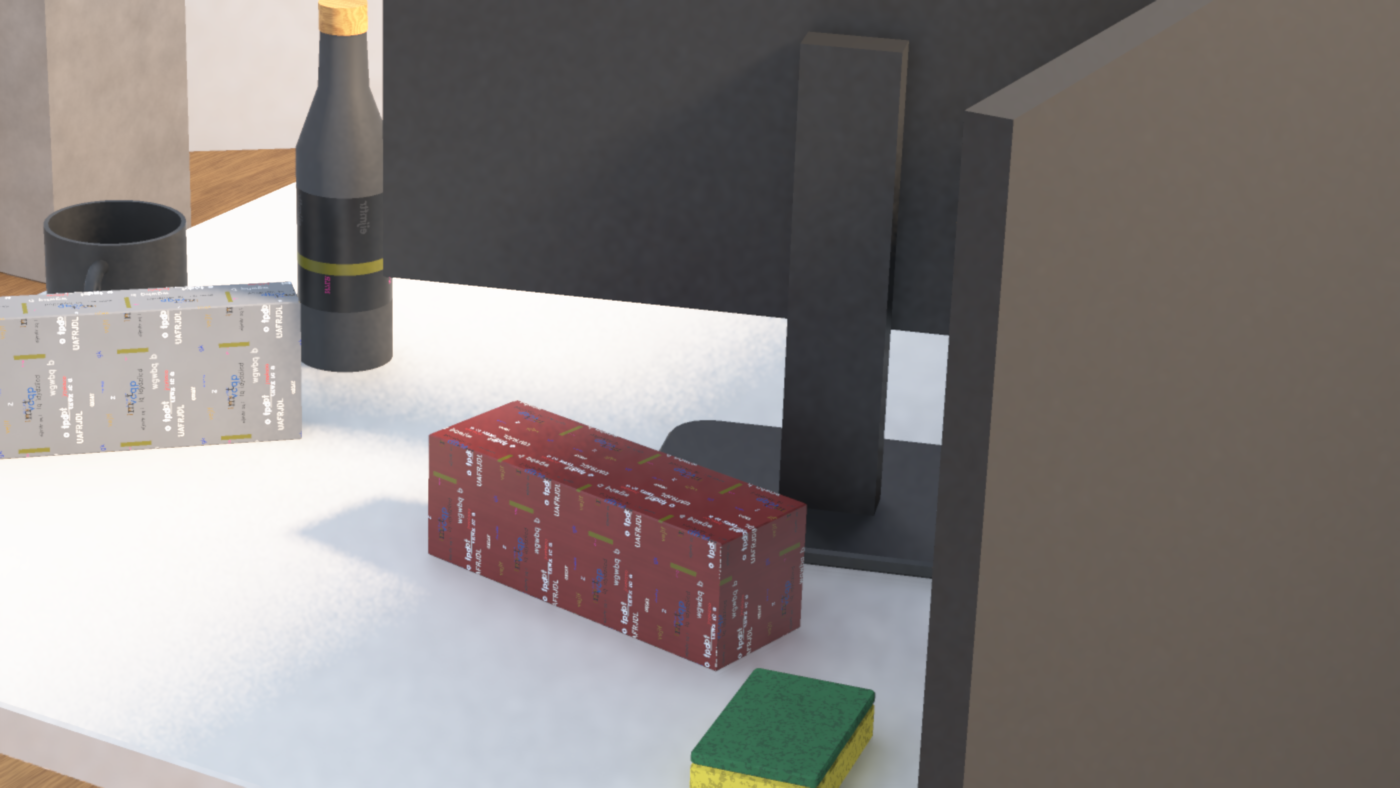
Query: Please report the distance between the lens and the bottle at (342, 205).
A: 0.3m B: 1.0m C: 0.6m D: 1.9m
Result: D
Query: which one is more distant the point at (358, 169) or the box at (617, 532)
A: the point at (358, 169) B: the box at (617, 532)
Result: A
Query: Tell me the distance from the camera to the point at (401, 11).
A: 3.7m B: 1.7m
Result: B
